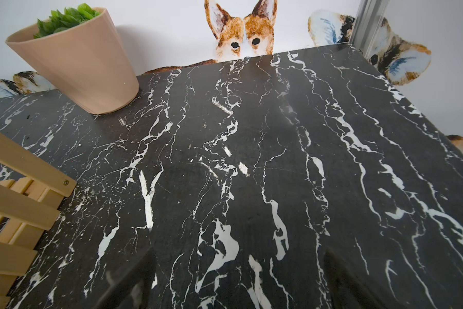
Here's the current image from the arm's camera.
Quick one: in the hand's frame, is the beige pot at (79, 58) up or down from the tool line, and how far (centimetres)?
Move the gripper 9 cm up.
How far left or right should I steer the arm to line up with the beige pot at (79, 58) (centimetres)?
I'd say 23 cm to the left.
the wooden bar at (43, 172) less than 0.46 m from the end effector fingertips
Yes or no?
yes
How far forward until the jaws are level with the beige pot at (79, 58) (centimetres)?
Approximately 21 cm.
